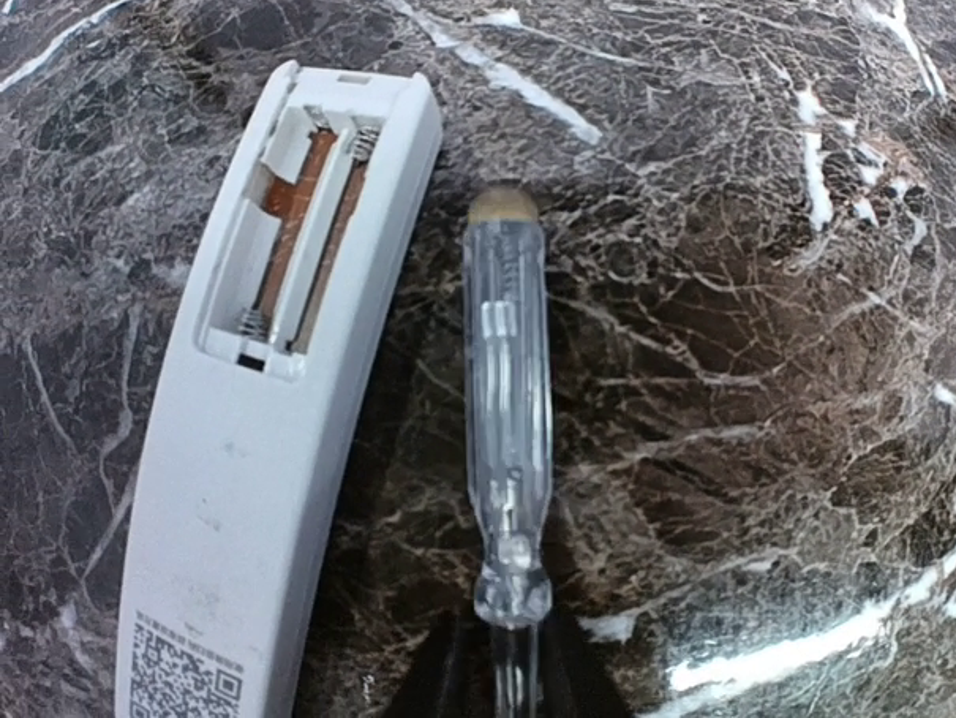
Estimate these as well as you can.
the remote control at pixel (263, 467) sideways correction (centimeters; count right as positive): -4
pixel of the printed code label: (174, 672)
